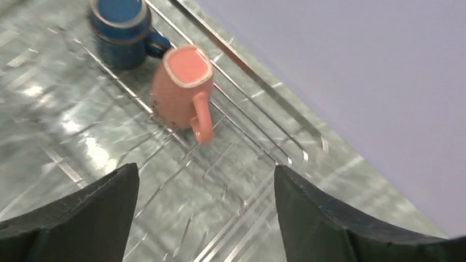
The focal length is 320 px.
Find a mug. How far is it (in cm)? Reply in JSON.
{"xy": [121, 16], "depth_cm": 30.4}
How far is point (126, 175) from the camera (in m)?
0.13
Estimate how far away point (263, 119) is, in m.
0.42
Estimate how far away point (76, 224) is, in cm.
8.6
